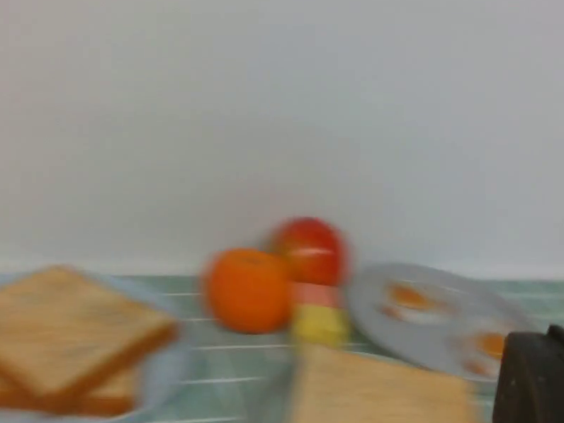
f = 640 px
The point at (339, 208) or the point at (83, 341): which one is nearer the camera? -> point at (83, 341)
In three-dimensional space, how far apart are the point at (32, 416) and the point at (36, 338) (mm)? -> 48
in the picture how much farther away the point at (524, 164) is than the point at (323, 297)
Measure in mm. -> 123
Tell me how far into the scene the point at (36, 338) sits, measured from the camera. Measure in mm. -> 415
